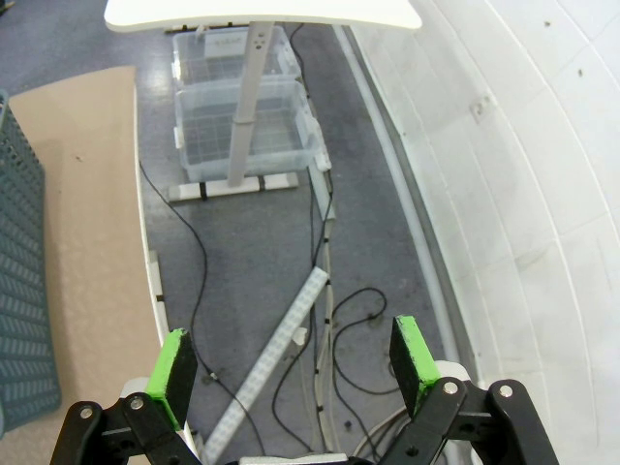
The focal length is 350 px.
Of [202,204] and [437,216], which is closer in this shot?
[202,204]

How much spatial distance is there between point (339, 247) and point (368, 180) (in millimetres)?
342

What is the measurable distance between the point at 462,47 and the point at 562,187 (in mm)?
599

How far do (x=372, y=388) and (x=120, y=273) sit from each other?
3.607ft

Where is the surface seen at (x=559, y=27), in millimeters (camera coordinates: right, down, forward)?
(683, -585, 661)

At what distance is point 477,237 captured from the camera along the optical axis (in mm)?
1179

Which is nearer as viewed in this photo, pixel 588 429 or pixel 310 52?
pixel 588 429

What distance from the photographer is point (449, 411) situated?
80 mm

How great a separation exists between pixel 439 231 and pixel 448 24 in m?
0.818

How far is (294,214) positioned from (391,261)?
429 millimetres

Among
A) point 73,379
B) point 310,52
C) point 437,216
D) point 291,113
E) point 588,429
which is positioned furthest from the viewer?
point 310,52

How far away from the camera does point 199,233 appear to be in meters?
1.240

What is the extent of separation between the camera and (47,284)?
291mm

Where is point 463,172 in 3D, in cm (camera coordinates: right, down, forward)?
(56.0, -24.9, 119.0)

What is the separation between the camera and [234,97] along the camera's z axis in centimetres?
133.3

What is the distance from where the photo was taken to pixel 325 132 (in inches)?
59.65

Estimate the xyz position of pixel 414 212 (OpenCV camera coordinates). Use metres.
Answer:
(0.443, -0.121, 1.454)

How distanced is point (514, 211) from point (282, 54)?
119.6 centimetres

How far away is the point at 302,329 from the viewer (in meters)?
1.202

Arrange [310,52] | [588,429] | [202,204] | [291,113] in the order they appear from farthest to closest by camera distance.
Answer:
[310,52], [291,113], [202,204], [588,429]

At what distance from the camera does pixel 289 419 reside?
1098 mm

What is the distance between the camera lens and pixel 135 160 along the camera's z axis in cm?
35.4

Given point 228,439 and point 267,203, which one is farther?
point 267,203
